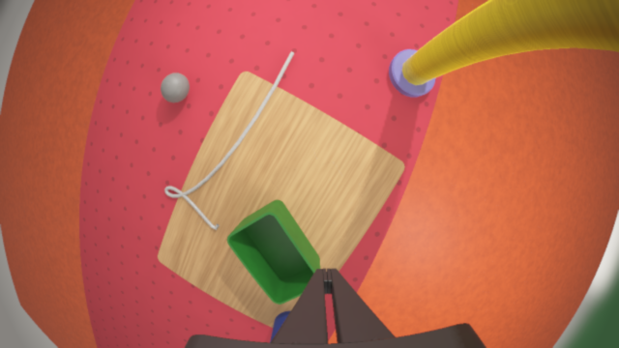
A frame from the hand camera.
Give me the depth of the ball seen at x=175, y=87. (in cm)

36.5 centimetres

Can you tell if pixel x=339, y=337 is closer to the camera than pixel x=221, y=235? True or false?

true

Judging from the image, how far is the bin seen at x=275, y=251 from the ball seen at x=175, y=87? (in cm)

35.5 centimetres

What depth would a depth sensor at the camera report for the bin seen at x=275, y=251? (in cm)

44.7 centimetres

How far off is pixel x=304, y=163 from pixel x=539, y=208? (in cm)

218.0 centimetres

Depth check: is pixel x=85, y=75 in front of pixel x=166, y=189 from the camera's point of view? True or false?

false

Looking at this photo, would you say pixel x=539, y=208 is nearer to the camera than pixel x=304, y=163? True or false?

false

